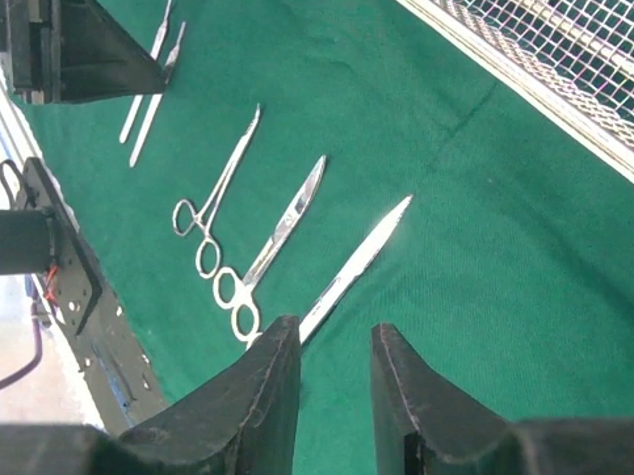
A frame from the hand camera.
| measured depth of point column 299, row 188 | 13in |
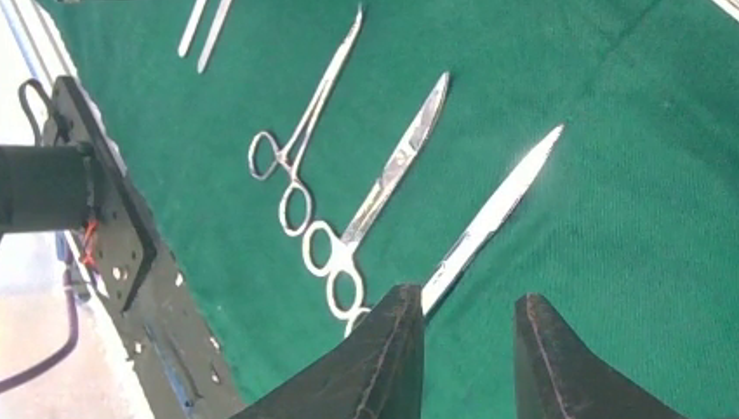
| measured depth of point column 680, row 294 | 9in |
